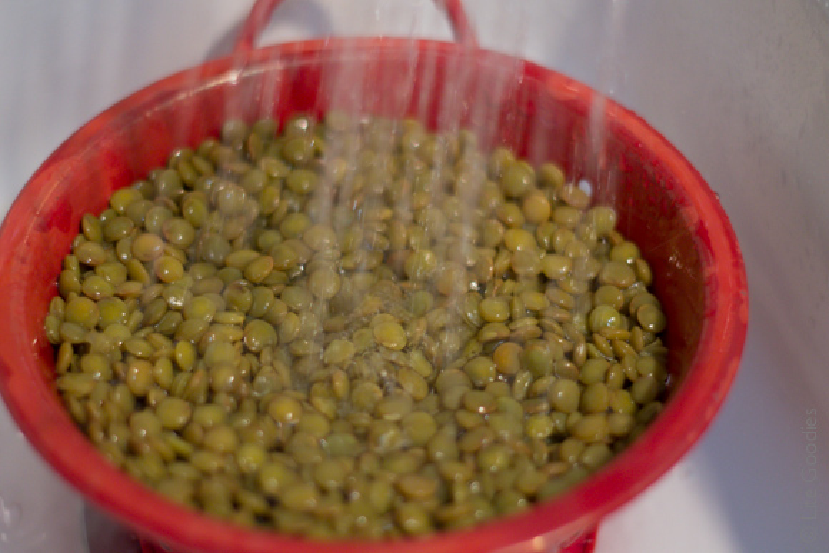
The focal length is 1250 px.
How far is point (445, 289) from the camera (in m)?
0.254
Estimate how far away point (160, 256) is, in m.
0.259
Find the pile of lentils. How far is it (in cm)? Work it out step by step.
Position in the image: (355, 327)
Endpoints: (46, 319), (663, 345)
Size in the image = sqrt((663 - 46)^2 + (345 - 319)^2) = 618 px
True size ≈ 12.3 cm
Depth = focal length * true size / size in the image = 1250 * 12.3 / 618 = 24.9 cm
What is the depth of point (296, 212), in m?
0.271
